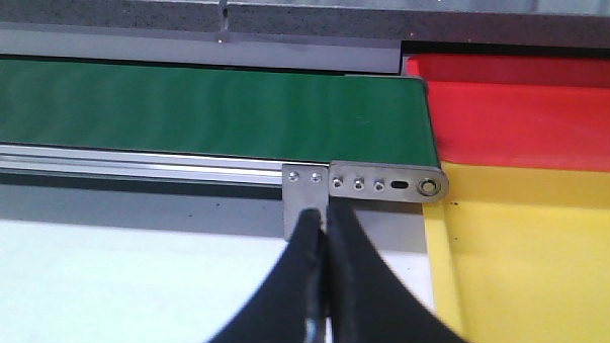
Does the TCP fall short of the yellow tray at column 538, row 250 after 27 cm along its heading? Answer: no
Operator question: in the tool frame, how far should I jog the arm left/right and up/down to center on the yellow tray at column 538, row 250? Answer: right: 6.0 in and down: 5.9 in
